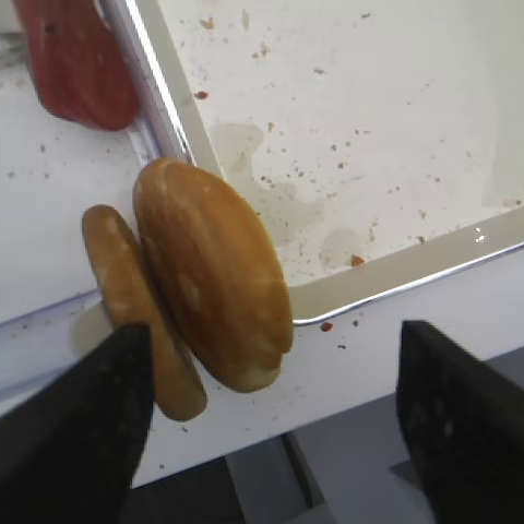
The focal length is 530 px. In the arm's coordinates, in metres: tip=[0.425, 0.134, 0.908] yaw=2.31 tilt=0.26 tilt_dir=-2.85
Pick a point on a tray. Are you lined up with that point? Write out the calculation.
Tray: pixel (447, 257)
Spot straight below the gripper: (258, 309)
Error right in the image ~ 0.093 m
Error up in the image ~ 0.001 m
Image right, in the arm's axes = (cos(yaw), sin(yaw)) = (cos(2.31), sin(2.31)) = (-0.674, 0.739)
Image up, in the arm's axes = (-sin(yaw), cos(yaw)) = (-0.739, -0.674)
Move = error right * image right + error up * image up = 0.093 * (-0.674, 0.739) + 0.001 * (-0.739, -0.674) = (-0.063, 0.068) m
Target = tip + move = (0.425, 0.134) + (-0.063, 0.068) = (0.362, 0.202) m
Length of the move = sqrt((-0.063)**2 + 0.068**2) = 0.093 m
Lined up (within 0.02 m)? 0.093 >= 0.02, so no
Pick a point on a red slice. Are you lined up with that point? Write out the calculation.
Red slice: pixel (76, 54)
Spot straight below the gripper: (258, 309)
Error right in the image ~ -0.058 m
Error up in the image ~ 0.081 m
Image right, in the arm's axes = (cos(yaw), sin(yaw)) = (cos(2.31), sin(2.31)) = (-0.674, 0.739)
Image up, in the arm's axes = (-sin(yaw), cos(yaw)) = (-0.739, -0.674)
Move = error right * image right + error up * image up = -0.058 * (-0.674, 0.739) + 0.081 * (-0.739, -0.674) = (-0.021, -0.097) m
Target = tip + move = (0.425, 0.134) + (-0.021, -0.097) = (0.404, 0.037) m
Length of the move = sqrt((-0.021)**2 + (-0.097)**2) = 0.099 m
Lined up (within 0.02 m)? 0.099 >= 0.02, so no
